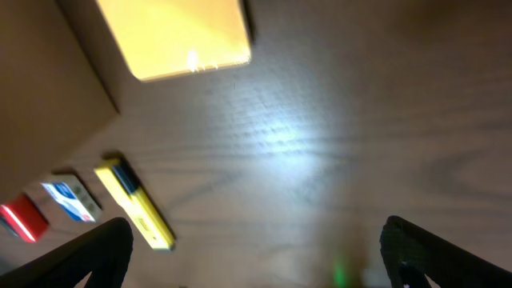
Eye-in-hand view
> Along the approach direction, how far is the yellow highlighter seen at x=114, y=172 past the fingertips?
approximately 4.4 inches
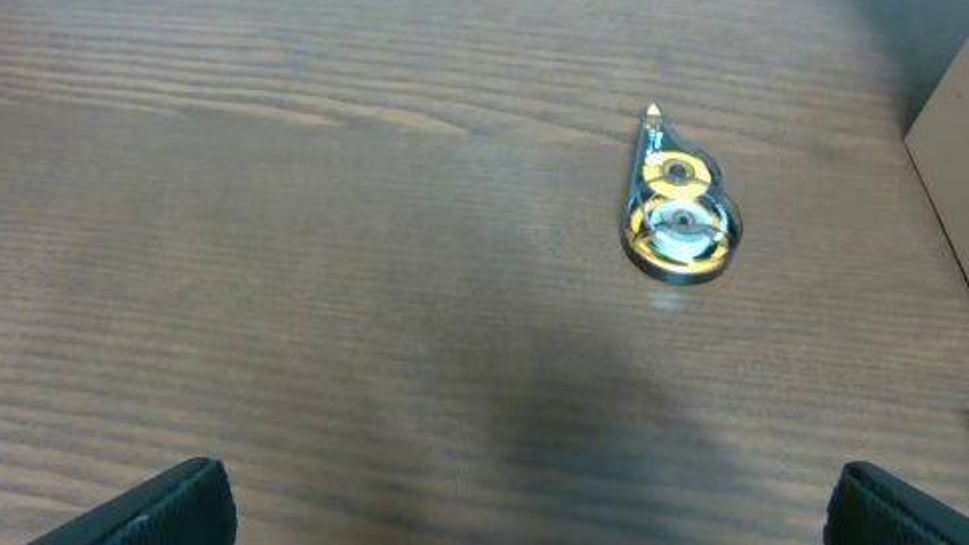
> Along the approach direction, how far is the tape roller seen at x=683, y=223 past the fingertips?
approximately 6.7 inches
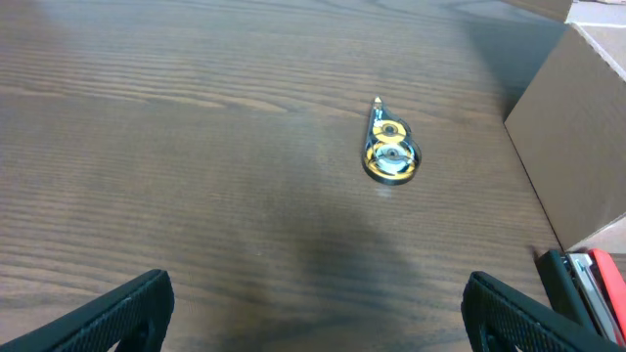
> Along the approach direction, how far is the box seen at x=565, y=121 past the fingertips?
approximately 5.8 inches
